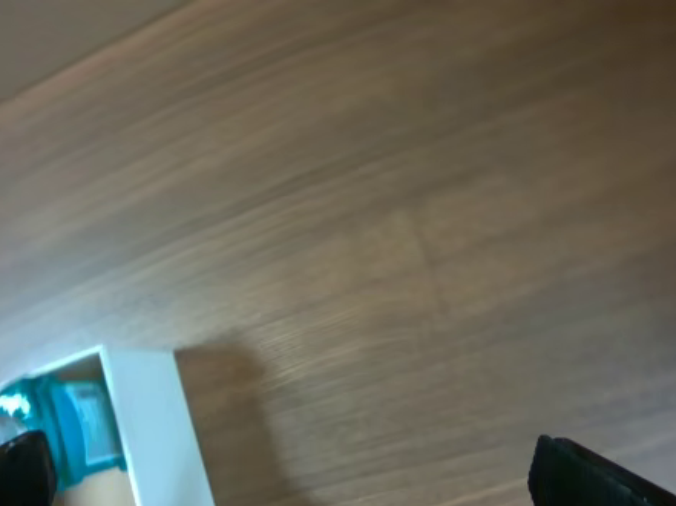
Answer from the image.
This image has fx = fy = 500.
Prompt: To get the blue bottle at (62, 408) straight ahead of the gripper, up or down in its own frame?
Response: down

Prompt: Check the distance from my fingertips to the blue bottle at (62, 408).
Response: 291 millimeters

